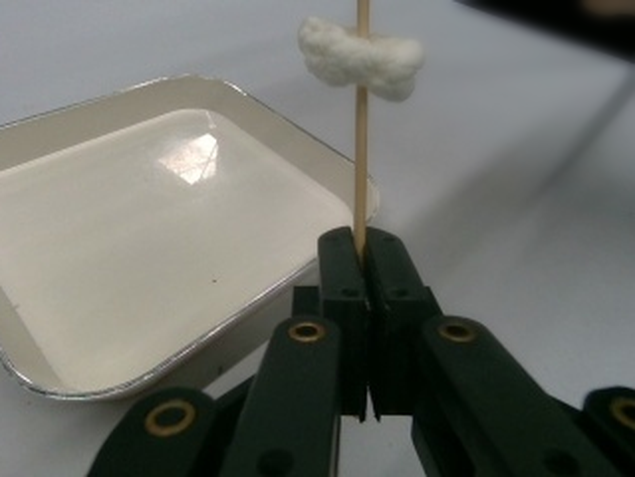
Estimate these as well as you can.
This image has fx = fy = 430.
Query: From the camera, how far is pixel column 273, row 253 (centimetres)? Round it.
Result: 18
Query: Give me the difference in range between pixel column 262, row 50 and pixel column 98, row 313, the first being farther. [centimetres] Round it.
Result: 17
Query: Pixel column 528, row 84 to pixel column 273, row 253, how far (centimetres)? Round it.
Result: 26
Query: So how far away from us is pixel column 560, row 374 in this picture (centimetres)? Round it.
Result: 16
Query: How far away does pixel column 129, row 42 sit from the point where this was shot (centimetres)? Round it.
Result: 31
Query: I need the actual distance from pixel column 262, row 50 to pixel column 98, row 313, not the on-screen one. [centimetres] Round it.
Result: 24
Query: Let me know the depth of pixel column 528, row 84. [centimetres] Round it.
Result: 32
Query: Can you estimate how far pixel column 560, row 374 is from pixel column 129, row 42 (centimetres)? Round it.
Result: 33
